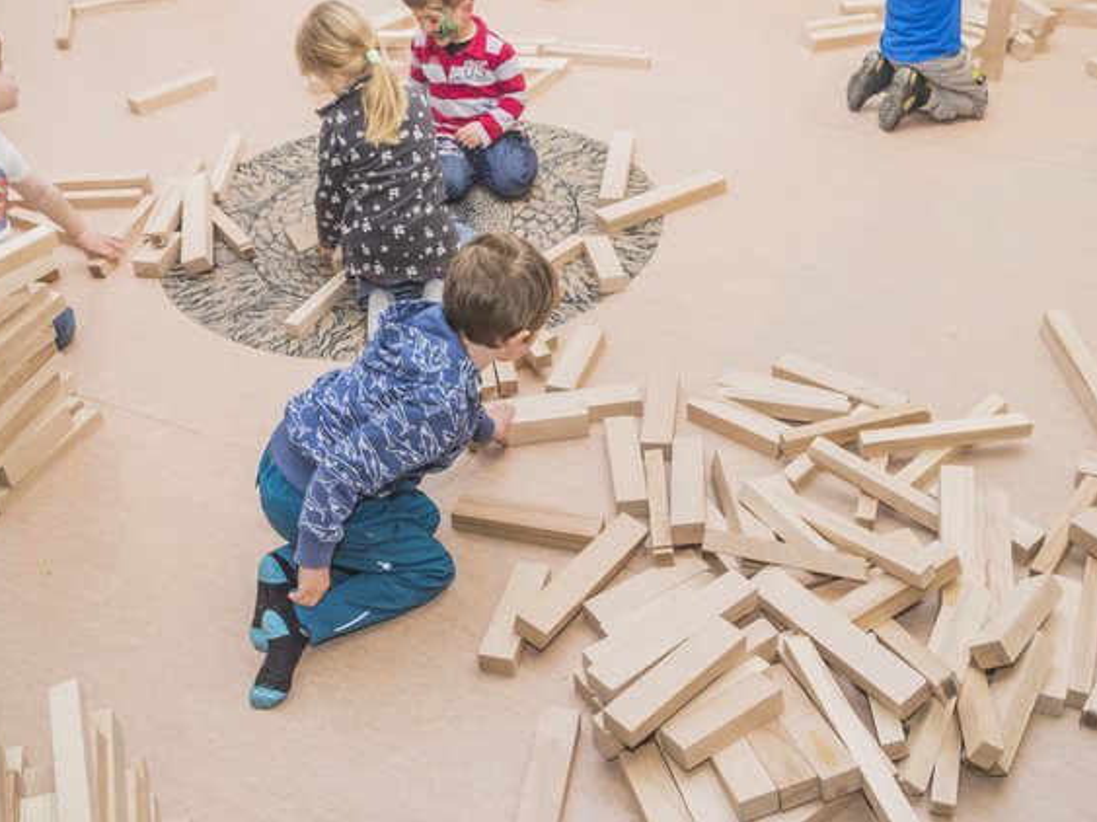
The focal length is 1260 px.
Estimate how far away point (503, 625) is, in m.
3.55
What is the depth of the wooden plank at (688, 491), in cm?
382.8
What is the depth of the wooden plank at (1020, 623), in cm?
338.1
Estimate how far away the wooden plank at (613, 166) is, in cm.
563.9
